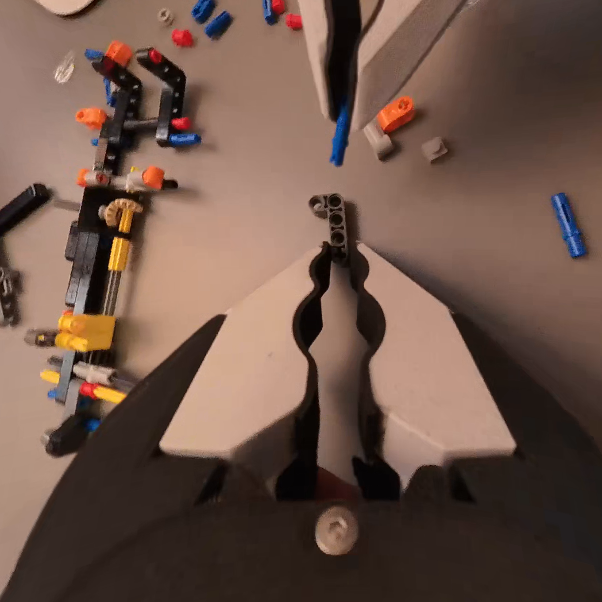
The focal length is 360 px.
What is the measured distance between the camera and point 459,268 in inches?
5.29

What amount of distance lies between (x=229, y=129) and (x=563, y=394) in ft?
0.61

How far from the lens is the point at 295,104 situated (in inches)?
6.58

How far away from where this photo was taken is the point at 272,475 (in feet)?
0.25

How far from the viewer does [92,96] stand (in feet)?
0.72

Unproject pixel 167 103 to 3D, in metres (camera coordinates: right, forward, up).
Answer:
(-0.065, 0.181, 0.099)

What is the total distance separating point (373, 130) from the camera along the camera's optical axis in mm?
144

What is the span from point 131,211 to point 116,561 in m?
0.17

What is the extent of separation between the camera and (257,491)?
0.06m

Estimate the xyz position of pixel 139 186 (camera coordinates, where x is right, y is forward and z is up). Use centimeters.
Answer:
(-7.8, 18.4, 5.8)

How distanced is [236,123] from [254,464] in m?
0.17

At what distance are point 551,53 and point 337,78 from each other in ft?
0.32

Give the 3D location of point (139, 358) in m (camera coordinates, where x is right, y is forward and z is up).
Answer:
(-0.079, 0.191, -0.028)

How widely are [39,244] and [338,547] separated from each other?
0.791ft

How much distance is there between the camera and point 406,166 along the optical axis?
0.14 metres

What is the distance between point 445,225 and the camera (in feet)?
0.45

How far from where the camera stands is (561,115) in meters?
0.12
